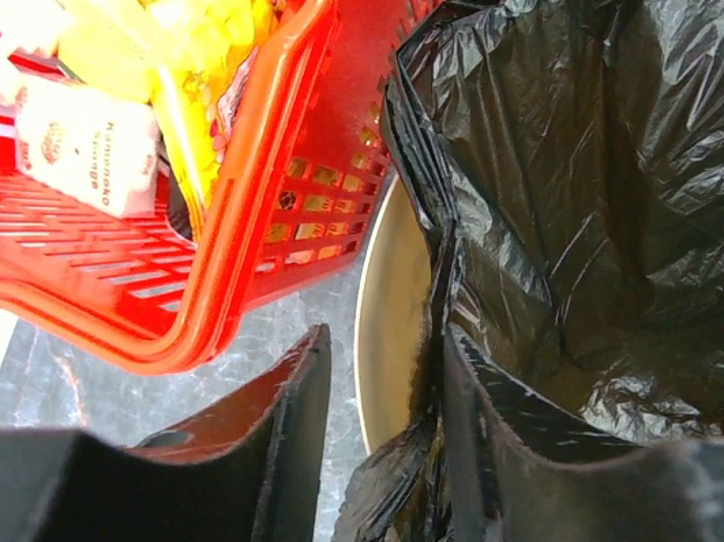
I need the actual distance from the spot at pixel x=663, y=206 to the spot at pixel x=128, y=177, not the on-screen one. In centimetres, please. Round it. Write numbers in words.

Thirty centimetres.

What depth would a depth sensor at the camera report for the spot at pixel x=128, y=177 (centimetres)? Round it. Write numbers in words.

Thirty-four centimetres.

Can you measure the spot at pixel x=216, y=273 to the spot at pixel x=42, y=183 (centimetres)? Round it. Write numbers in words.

Twenty-seven centimetres.

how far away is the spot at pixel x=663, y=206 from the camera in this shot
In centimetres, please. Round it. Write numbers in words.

Seventeen centimetres.

